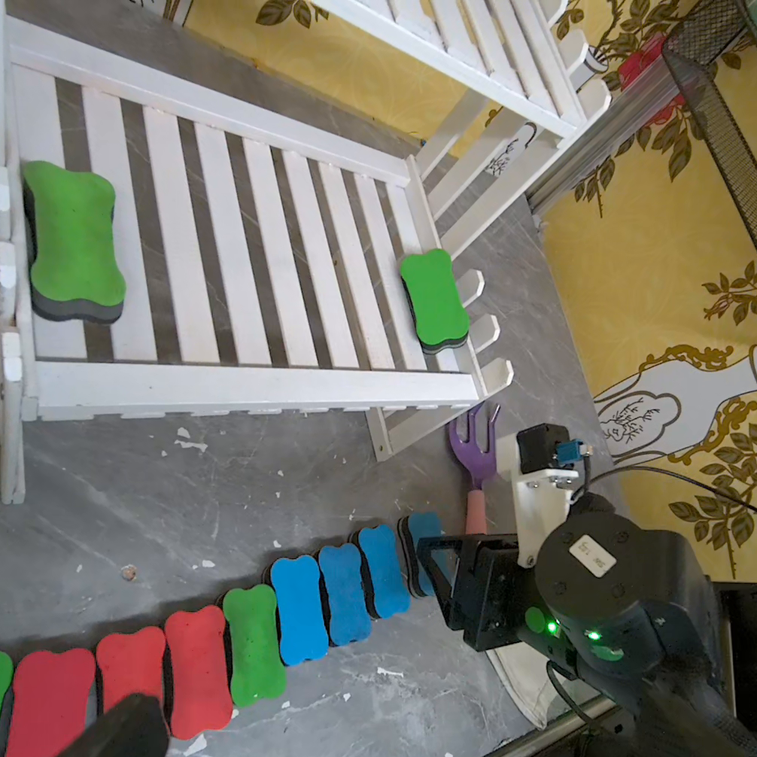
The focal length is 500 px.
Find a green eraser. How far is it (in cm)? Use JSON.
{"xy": [75, 277], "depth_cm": 22.9}
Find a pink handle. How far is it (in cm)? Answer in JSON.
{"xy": [476, 506], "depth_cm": 52.6}
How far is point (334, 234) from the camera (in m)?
0.38
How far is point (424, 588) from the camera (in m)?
0.45
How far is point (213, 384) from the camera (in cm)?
26.3
